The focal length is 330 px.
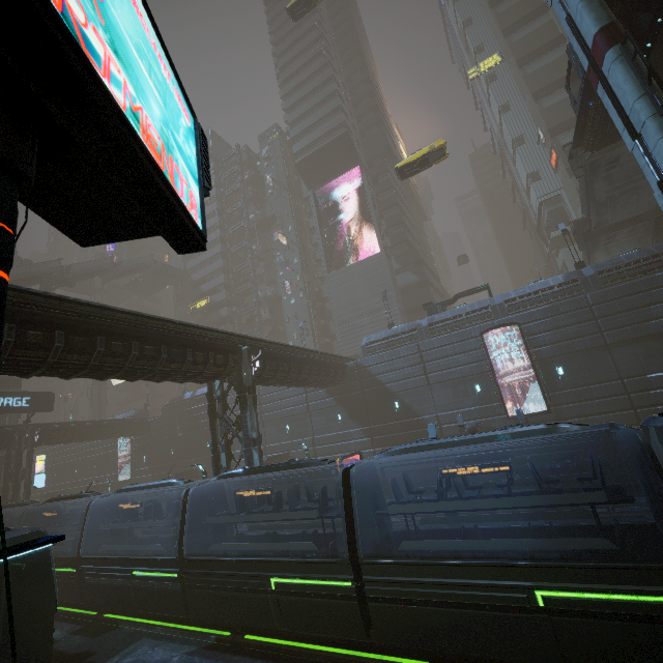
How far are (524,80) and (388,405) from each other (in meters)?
47.3

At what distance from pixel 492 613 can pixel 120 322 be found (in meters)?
15.8

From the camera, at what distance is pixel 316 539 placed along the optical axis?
13133mm

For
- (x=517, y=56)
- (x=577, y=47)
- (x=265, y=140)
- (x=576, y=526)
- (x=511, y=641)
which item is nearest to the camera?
(x=511, y=641)

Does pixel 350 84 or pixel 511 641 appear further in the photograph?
pixel 350 84

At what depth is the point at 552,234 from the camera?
41.7 meters

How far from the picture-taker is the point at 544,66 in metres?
43.0

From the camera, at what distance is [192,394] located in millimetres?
42500

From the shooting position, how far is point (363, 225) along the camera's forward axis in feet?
224

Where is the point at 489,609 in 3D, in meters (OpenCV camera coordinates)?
(4.02, 7.08, 8.44)

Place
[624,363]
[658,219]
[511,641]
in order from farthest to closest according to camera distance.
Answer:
[658,219] > [624,363] > [511,641]

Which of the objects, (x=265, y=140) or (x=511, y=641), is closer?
(x=511, y=641)

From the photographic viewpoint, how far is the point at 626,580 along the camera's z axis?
7.30 metres

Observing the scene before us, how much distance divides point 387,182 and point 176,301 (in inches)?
1753

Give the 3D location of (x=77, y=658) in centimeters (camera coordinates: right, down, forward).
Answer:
(-1084, 1393, 1413)

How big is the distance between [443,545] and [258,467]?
788 centimetres

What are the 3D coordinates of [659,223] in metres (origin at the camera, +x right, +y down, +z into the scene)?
(25.95, -8.57, 26.23)

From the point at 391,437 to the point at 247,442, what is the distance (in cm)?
1390

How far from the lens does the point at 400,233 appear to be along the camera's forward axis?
46.2m

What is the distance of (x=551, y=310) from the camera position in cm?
2370

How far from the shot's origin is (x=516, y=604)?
8172mm

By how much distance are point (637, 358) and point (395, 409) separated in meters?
16.6

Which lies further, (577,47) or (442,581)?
(577,47)
